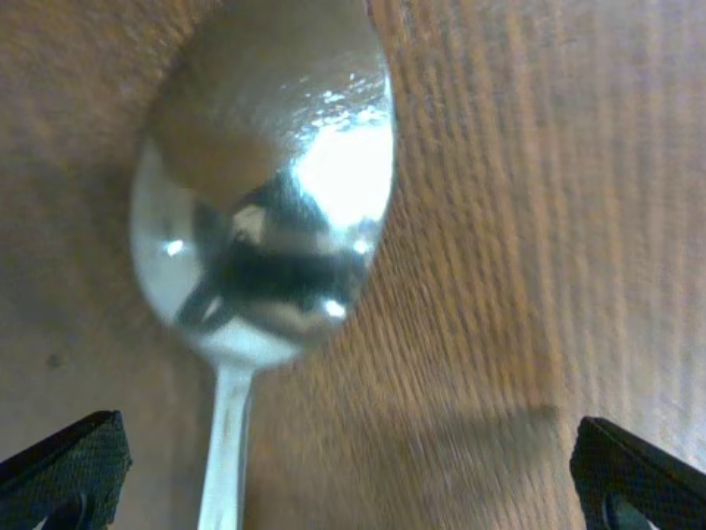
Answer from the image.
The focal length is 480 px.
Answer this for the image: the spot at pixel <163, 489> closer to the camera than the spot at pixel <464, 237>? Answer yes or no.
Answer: No.
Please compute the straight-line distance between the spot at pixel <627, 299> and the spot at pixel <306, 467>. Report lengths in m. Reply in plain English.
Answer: A string stretched from the spot at pixel <627, 299> to the spot at pixel <306, 467> would measure 0.081 meters.
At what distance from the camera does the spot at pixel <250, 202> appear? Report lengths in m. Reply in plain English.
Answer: In camera coordinates, the spot at pixel <250, 202> has a depth of 0.088 meters.
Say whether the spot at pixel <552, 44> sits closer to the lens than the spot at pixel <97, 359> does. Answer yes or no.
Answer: Yes.
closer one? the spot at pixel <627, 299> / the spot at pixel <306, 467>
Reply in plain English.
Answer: For the spot at pixel <627, 299> versus the spot at pixel <306, 467>, closer to the camera is the spot at pixel <627, 299>.
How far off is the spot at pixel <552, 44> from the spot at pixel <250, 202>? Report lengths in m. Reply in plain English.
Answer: Between the spot at pixel <250, 202> and the spot at pixel <552, 44>, the distance is 0.057 meters.
